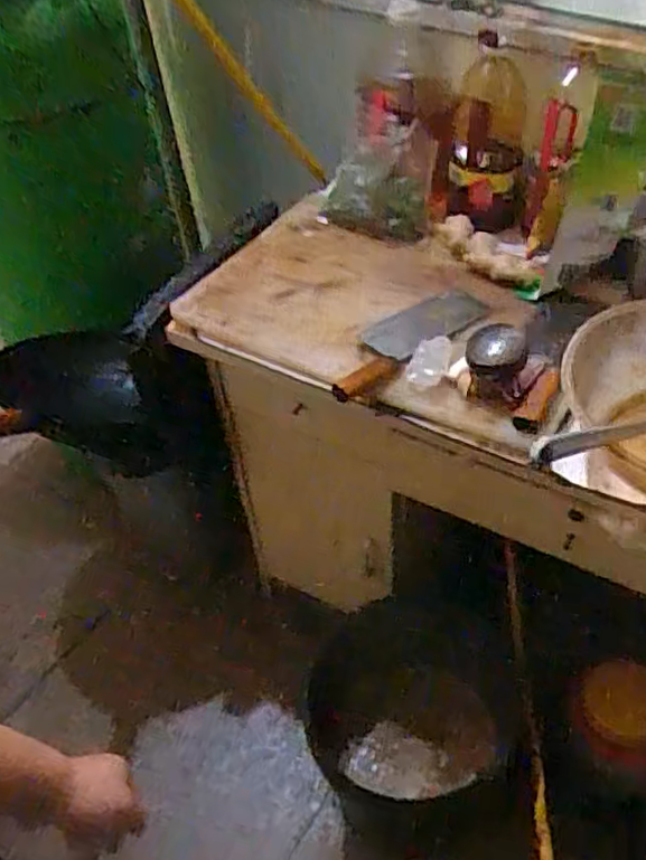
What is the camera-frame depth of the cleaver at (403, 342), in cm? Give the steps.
Opposite edges: (332, 392), (478, 299)
Real size across the line of sight ~ 22.5 cm
Size in pixels = sqrt((478 - 332)**2 + (392 - 299)**2) = 173 px
Focal length ~ 730 px
Depth = focal length * real size / size in pixels = 730 * 22.5 / 173 = 94.9 cm
